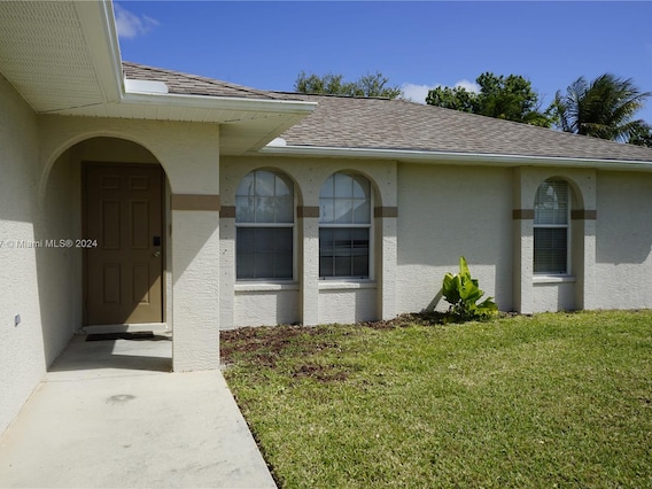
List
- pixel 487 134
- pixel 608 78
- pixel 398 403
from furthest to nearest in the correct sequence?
1. pixel 608 78
2. pixel 487 134
3. pixel 398 403

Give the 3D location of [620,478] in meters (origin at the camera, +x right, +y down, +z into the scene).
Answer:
(2.00, 1.59, 3.74)

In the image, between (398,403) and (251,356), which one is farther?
(251,356)

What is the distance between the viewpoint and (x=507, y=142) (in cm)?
1054

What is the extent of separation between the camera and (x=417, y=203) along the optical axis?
9.77m

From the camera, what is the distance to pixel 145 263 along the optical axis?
8599mm

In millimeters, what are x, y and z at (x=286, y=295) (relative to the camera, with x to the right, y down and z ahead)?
(-658, 849, 9046)

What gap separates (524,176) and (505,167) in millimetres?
373

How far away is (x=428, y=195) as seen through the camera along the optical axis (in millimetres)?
9841

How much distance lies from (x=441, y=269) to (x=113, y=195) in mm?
5751

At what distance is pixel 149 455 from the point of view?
394 centimetres

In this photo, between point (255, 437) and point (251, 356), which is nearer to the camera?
point (255, 437)

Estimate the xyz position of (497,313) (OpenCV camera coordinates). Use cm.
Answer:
(313, 127, 998)

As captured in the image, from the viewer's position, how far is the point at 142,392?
5403 millimetres

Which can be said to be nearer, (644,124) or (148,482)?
(148,482)

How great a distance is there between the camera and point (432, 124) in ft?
36.7

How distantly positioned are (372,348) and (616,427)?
11.1ft

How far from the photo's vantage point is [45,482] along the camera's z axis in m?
3.49

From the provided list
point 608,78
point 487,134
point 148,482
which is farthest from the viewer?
point 608,78

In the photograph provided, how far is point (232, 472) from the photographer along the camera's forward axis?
3.70m

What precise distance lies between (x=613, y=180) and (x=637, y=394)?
269 inches

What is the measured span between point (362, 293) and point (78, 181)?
4866 mm

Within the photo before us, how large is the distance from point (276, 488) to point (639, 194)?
416 inches
